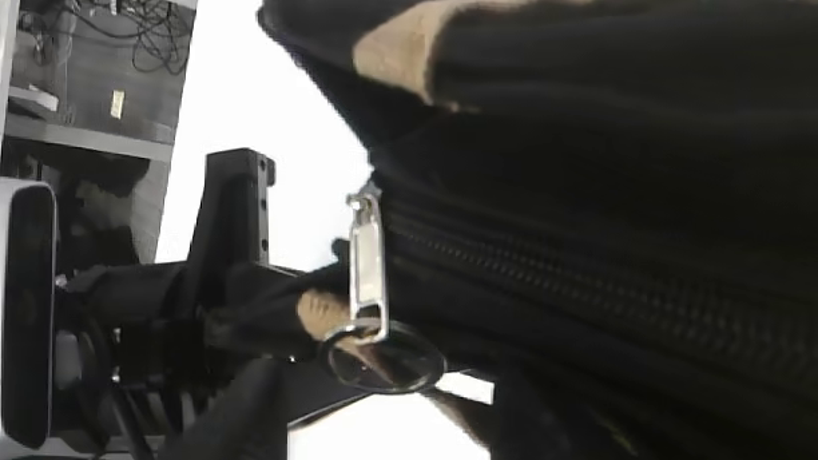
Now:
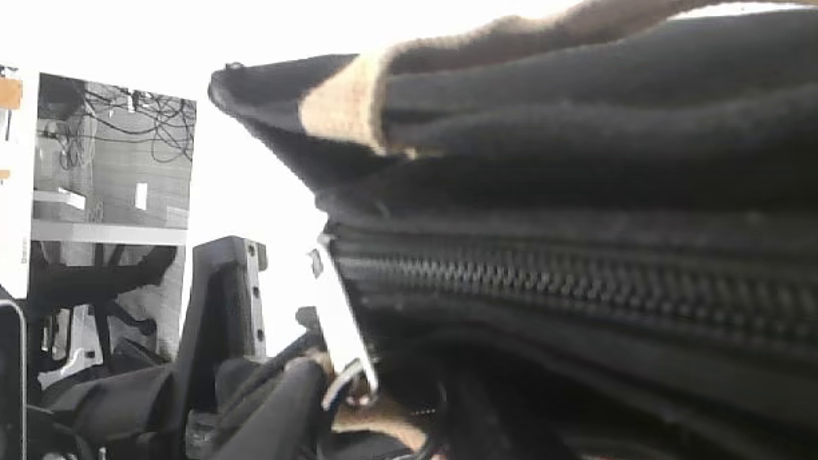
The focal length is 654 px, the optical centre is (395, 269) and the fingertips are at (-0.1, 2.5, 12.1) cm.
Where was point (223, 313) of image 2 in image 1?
[233, 220]
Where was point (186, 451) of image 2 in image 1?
[204, 338]
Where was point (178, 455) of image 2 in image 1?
[192, 341]
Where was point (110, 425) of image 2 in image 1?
[123, 309]
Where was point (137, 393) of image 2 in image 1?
[148, 283]
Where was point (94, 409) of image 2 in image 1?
[104, 294]
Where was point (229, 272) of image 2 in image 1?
[240, 182]
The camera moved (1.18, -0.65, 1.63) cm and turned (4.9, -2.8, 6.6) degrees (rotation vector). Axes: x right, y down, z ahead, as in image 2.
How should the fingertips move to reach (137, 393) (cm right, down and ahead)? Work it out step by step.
In image 1: (148, 283)
Lens distortion: small
With the camera's turn undone = (148, 283) rotated by (-4.9, 2.8, -6.6) degrees = (189, 365)
Parallax in x = 189 − 137 = 52 px
Pixels from centre = 189 − 395 = -206 px
Depth = (focal length × move right − pixels from centre × move ahead) ÷ parallax = (654 × 1.18 − (-206) × 1.63) ÷ 52 = (771.72 − (-335.78)) ÷ 52 = 1107.5 ÷ 52 = 21.3 cm
Right of the camera = (x − centre x) × depth ÷ focal length = (137 − 395) × 21.3 ÷ 654 = -8.4 cm
Down from the camera = (y − centre y) × depth ÷ focal length = (393 − 269) × 21.3 ÷ 654 = 4.0 cm
Offset = (right, down, depth) − fingertips = (-8.4, 4.0, 21.3) − (-0.1, 2.5, 12.1) = (-8.3, 1.5, 9.2) cm
Is that point where the fingertips would close? no
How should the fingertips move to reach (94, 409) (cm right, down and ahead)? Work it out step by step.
In image 1: (104, 294)
Lens distortion: small
With the camera's turn undone = (104, 294) rotated by (-4.9, 2.8, -6.6) degrees = (147, 380)
Parallax in x = 147 − 94 = 53 px
Pixels from centre = 147 − 395 = -248 px
Depth = (focal length × move right − pixels from centre × move ahead) ÷ parallax = (654 × 1.18 − (-248) × 1.63) ÷ 53 = (771.72 − (-404.24)) ÷ 53 = 1175.96 ÷ 53 = 22.2 cm
Right of the camera = (x − centre x) × depth ÷ focal length = (94 − 395) × 22.2 ÷ 654 = -10.2 cm
Down from the camera = (y − centre y) × depth ÷ focal length = (409 − 269) × 22.2 ÷ 654 = 4.8 cm
Offset = (right, down, depth) − fingertips = (-10.2, 4.8, 22.2) − (-0.1, 2.5, 12.1) = (-10.1, 2.3, 10.1) cm
Is that point where the fingertips would close? no
